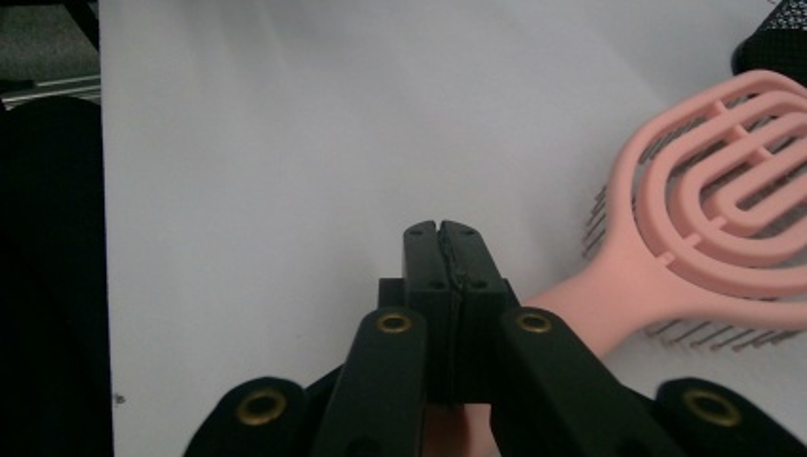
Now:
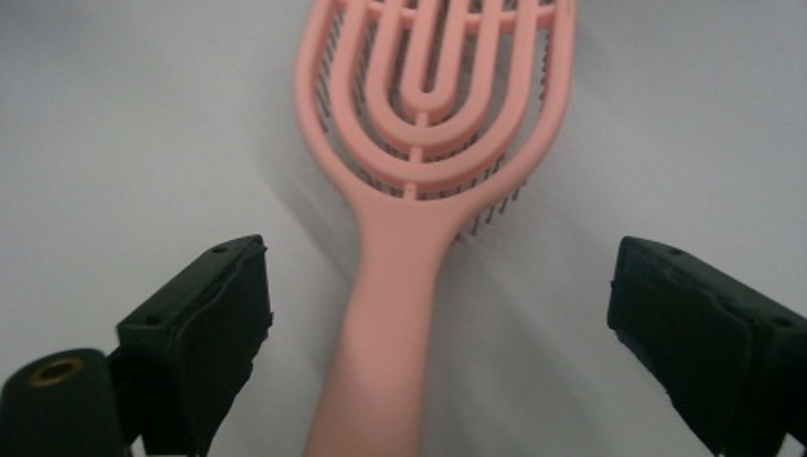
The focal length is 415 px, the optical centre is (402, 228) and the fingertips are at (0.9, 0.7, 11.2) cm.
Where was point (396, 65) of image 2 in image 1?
[652, 150]
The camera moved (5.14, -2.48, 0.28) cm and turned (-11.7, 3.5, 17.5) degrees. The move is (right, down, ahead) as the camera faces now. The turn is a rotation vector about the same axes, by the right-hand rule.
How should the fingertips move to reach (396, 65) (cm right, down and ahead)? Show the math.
Match in image 1: (652, 150)
Lens distortion: small
Without the rotation = (652, 150) rotated by (11.7, -3.5, -17.5) degrees = (588, -10)
Disparity in x = 588 − 396 = 192 px
Pixels from centre = 588 − 402 = 186 px
Depth = (focal length × move right − pixels from centre × move ahead) / disparity = (415 × 5.14 − 186 × 0.28) / 192 = (2133.1 − 52.08) / 192 = 2081.02 / 192 = 10.8 cm
Right of the camera = (x − centre x) × depth / focal length = (396 − 402) × 10.8 / 415 = -0.2 cm
Down from the camera = (y − centre y) × depth / focal length = (65 − 228) × 10.8 / 415 = -4.2 cm
From the fingertips = (right, down, depth) − fingertips = (-0.2, -4.2, 10.8) − (0.9, 0.7, 11.2) = (-1.1, -4.9, -0.4) cm
Between the fingers? no
